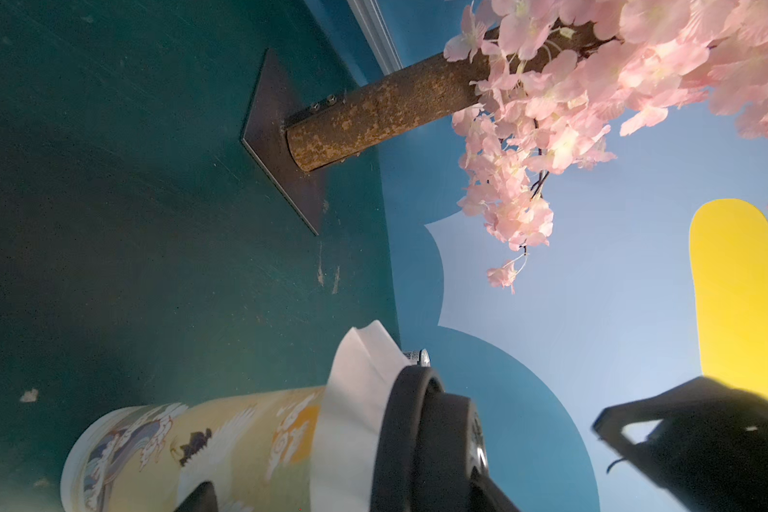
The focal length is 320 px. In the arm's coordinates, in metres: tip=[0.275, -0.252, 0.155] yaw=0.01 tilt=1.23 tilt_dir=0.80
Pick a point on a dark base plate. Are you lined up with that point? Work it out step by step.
Dark base plate: at (275, 103)
Where the gripper would land if lowered vertically: (141, 445)
Error right in the picture ≈ 0.125 m
Error up in the picture ≈ 0.291 m
Picture right, in the arm's axes = (cos(yaw), sin(yaw)) = (cos(0.01), sin(0.01)) = (1.000, 0.010)
Picture up, in the arm's axes = (-sin(yaw), cos(yaw)) = (-0.010, 1.000)
Move = error right · picture right + error up · picture up = 0.125 · (1.000, 0.010) + 0.291 · (-0.010, 1.000) = (0.122, 0.292) m
Goal = tip + move = (0.275, -0.252) + (0.122, 0.292) = (0.397, 0.040) m
Length of the move = √(0.122² + 0.292²) = 0.316 m
Lined up (within 0.02 m)? 0.316 ≥ 0.02, so no
